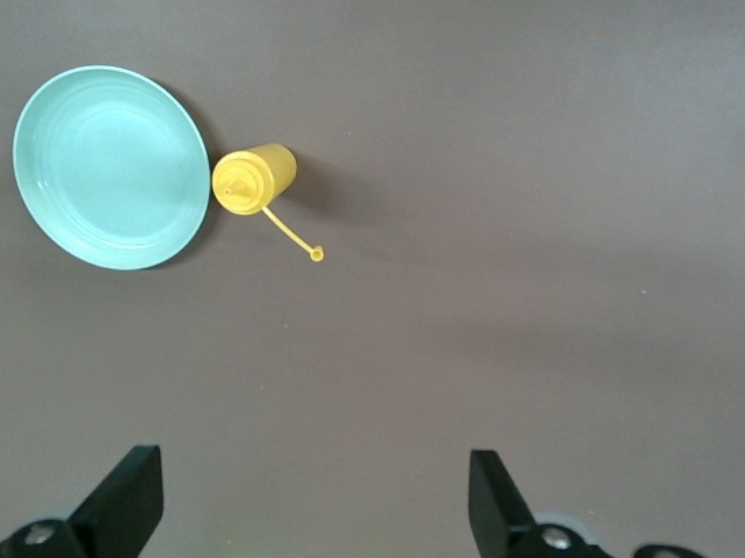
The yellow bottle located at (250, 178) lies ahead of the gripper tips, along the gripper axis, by 23.6 cm.
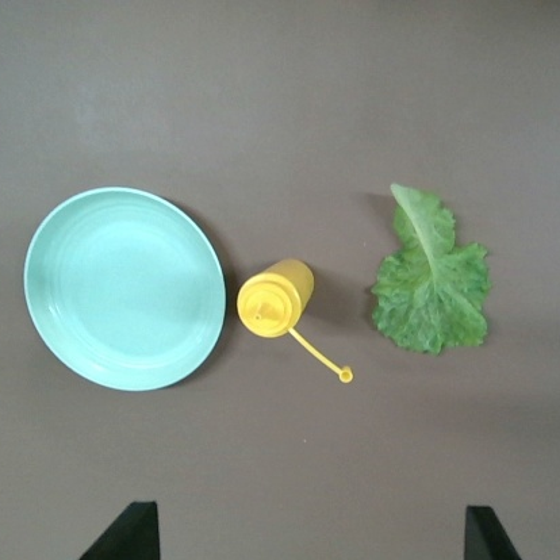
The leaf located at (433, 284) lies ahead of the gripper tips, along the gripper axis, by 34.2 cm.
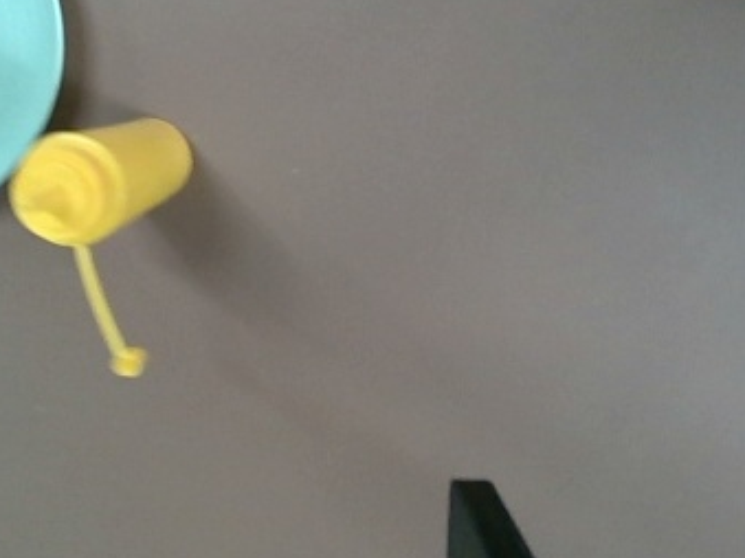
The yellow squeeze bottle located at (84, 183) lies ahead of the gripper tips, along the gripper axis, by 18.7 cm.
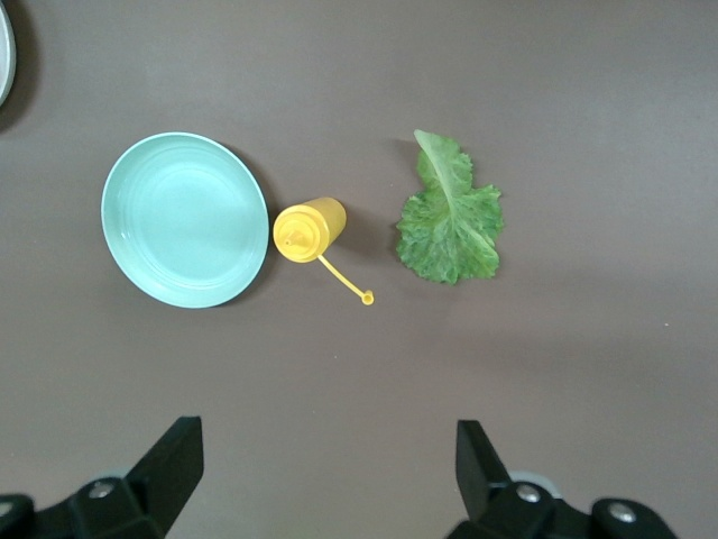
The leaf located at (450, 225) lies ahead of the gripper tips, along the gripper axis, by 30.9 cm.
